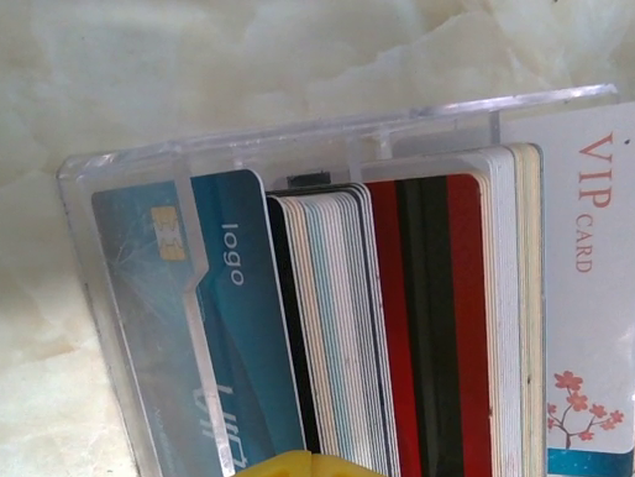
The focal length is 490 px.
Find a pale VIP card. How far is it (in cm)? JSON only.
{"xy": [593, 148], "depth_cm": 10.4}
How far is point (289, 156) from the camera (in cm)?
14.2
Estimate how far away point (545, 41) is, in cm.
18.5
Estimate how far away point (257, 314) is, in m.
0.086
